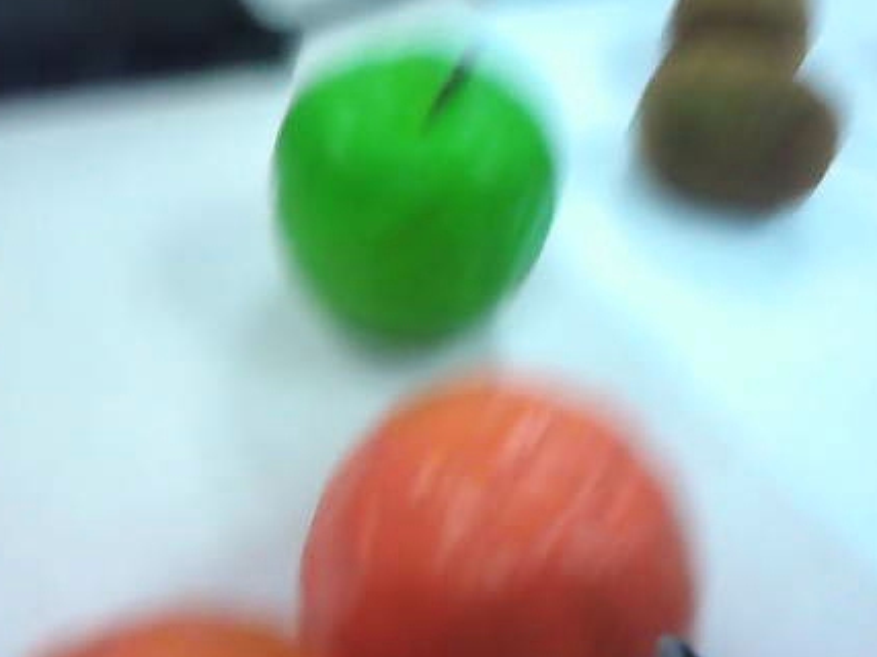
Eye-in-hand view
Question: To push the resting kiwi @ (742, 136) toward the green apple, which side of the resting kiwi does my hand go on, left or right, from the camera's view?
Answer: Right

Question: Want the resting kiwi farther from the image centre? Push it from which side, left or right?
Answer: Left

